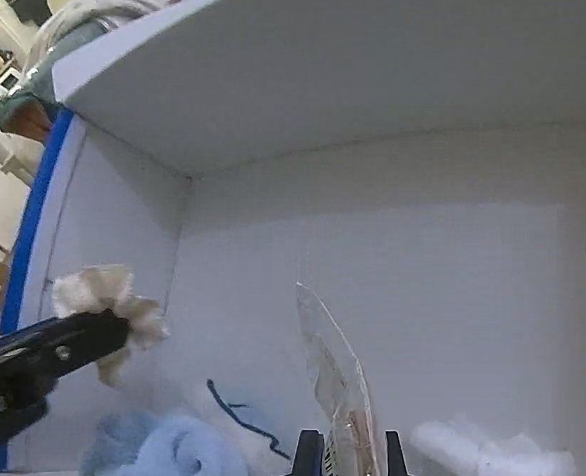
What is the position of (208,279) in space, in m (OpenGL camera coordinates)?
(-0.057, -0.027, -0.288)

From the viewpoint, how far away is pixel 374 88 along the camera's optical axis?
0.694ft

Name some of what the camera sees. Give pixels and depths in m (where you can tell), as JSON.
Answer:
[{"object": "clear plastic packet", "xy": [347, 405]}, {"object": "box", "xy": [496, 57], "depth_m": 0.170}, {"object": "white rolled cloth", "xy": [503, 462], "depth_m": 0.134}]

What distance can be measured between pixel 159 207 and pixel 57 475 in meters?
0.20

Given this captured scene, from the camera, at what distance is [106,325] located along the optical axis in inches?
6.12

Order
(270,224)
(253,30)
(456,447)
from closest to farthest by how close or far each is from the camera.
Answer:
(456,447), (253,30), (270,224)

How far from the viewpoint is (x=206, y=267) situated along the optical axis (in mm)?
294

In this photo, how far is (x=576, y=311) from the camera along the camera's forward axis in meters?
0.16

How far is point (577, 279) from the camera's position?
0.16m

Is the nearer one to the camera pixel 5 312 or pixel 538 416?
pixel 538 416

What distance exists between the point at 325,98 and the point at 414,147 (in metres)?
0.06

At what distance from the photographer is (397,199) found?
230 millimetres

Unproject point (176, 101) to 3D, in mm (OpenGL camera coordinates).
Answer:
(-69, 82, -243)

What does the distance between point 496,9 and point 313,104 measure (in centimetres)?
11.3

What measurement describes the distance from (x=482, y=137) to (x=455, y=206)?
4.4cm

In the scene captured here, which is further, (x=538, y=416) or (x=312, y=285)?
(x=312, y=285)

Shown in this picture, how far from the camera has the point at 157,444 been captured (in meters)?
0.17

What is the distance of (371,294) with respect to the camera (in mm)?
218
